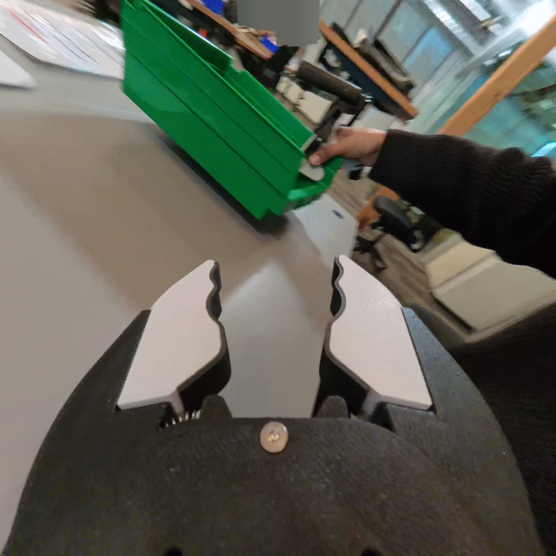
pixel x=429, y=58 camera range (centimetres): 479.9
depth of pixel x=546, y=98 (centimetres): 371.0
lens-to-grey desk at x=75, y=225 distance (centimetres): 20.5
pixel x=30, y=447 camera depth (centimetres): 12.0
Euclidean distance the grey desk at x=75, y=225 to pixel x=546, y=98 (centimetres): 632.0
